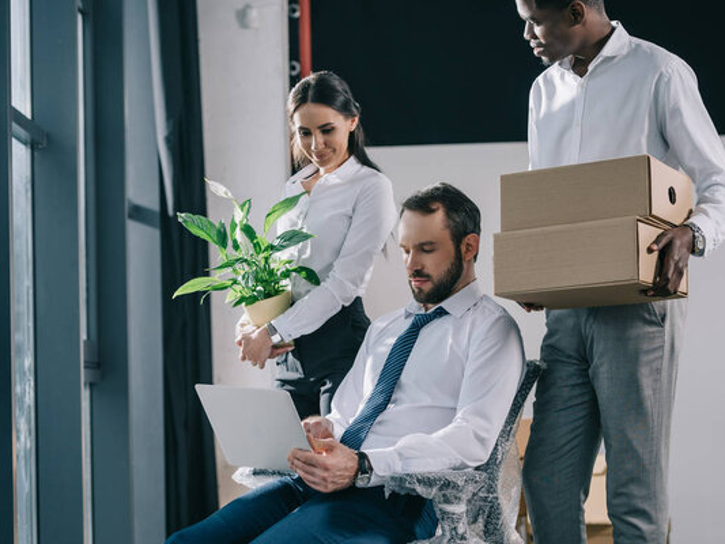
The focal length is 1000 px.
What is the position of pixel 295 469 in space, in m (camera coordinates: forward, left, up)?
(2.04, 0.14, -0.40)

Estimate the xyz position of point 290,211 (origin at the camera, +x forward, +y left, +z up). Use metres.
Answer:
(2.90, 0.21, 0.18)

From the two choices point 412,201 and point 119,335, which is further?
point 119,335

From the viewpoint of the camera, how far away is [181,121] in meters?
4.12

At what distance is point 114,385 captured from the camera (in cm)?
376

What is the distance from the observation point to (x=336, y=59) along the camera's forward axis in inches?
190

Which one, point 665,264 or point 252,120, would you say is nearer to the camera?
point 665,264

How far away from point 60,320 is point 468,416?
5.79 ft

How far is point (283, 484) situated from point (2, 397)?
32.7 inches

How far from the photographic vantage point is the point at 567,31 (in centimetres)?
214

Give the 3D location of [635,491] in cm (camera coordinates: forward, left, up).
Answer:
(208, -57, -46)

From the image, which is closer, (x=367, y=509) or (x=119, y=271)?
(x=367, y=509)

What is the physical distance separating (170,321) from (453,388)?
6.85 feet

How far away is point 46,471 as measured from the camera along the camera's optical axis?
131 inches

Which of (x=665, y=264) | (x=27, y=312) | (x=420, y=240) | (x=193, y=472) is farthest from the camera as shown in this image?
(x=193, y=472)

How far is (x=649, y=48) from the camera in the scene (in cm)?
214

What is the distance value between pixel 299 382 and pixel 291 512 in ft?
1.86

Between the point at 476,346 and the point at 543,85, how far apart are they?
25.6 inches

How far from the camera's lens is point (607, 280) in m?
1.85

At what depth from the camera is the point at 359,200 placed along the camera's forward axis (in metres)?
2.77

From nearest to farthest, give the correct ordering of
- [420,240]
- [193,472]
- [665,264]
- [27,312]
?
[665,264], [420,240], [27,312], [193,472]

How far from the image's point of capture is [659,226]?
6.28ft

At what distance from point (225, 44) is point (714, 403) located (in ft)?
9.12
